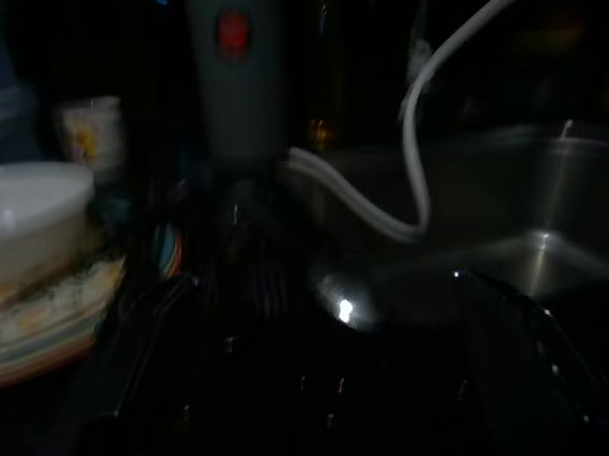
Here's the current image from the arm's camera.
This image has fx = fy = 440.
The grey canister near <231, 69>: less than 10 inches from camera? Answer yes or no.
no
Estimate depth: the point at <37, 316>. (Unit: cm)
Estimated at 24.0 centimeters.
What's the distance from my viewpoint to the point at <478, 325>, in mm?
Depth: 95 millimeters.
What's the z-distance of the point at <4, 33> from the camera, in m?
That's 0.477 meters.
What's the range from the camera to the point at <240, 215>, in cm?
Estimated at 37.8 centimeters.
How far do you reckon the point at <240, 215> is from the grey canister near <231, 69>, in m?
Just about 0.213 meters.
